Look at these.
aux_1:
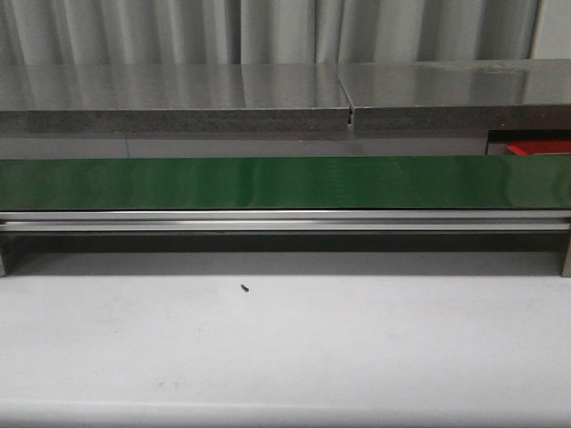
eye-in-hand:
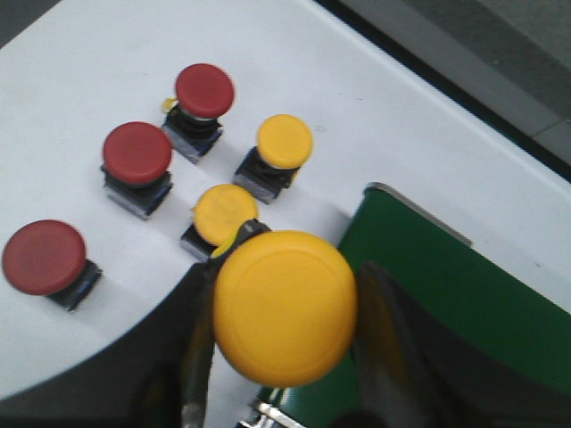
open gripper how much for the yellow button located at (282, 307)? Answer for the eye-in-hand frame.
0.04 m
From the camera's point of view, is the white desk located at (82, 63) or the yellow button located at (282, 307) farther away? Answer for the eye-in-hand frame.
the white desk
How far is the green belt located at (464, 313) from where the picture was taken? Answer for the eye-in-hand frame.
0.28 m
